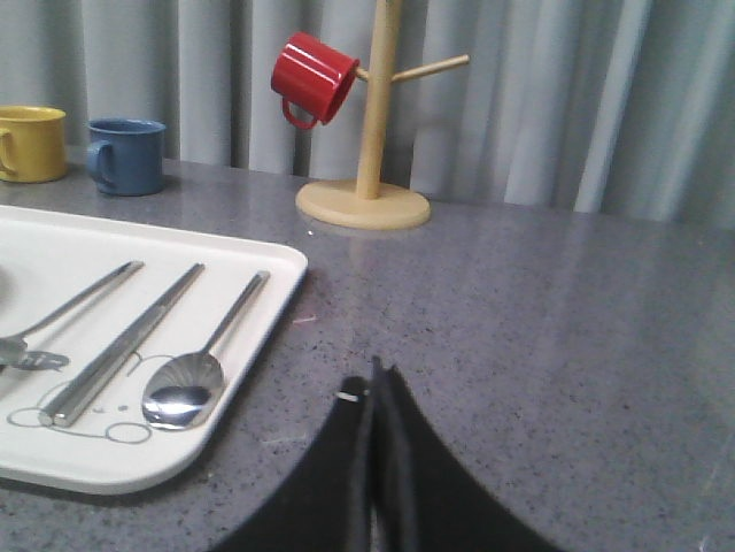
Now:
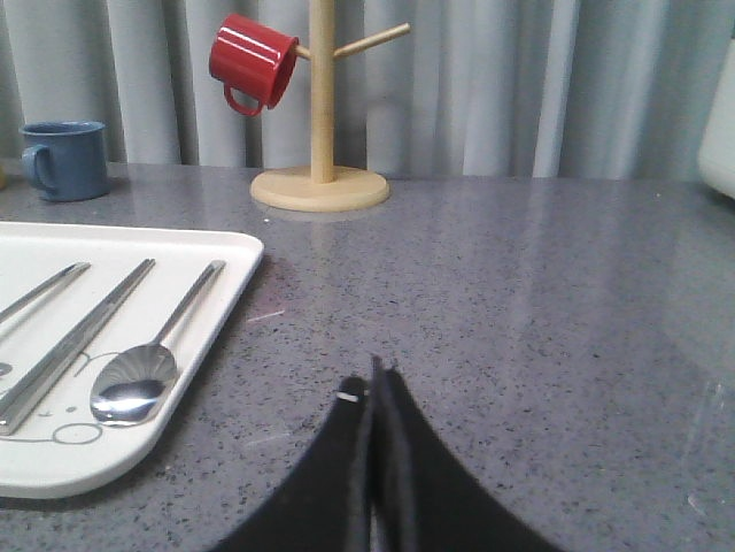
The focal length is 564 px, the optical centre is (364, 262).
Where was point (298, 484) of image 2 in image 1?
on the gripper
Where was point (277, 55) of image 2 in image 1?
[337, 76]
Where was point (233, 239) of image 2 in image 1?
[279, 251]
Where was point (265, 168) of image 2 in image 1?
[311, 178]
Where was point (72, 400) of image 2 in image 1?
[125, 399]
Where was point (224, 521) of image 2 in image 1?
hidden
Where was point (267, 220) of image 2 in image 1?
[310, 232]
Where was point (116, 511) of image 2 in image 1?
[162, 512]
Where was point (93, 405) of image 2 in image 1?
[144, 406]
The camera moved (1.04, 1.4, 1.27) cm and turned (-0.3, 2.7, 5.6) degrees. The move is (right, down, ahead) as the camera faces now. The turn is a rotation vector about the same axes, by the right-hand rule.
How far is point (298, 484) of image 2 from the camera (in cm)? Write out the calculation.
In image 1: it moves with the camera, so can't triangulate
Estimated depth: about 7.5 cm
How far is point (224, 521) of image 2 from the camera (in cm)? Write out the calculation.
In image 1: hidden, so can't triangulate
Estimated depth: about 20.6 cm
